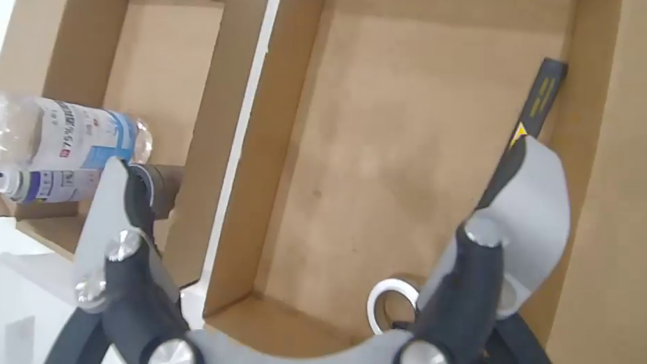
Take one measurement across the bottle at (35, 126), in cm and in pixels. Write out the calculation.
Physical span ≈ 6.0 cm
Edges: (35, 97), (35, 170)
Span in pixels = 170 − 97 = 73 px
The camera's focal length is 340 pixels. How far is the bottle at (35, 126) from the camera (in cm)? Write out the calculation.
Distance from the camera = focal length × physical span ÷ span in pixels = 340 × 6.0 ÷ 73 = 27.9 cm
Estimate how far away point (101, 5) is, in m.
0.386
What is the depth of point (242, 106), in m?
0.334
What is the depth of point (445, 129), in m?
0.261
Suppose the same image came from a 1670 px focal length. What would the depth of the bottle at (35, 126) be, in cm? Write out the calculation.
Distance from the camera = focal length × physical span ÷ span in pixels = 1670 × 6.0 ÷ 73 = 137.3 cm
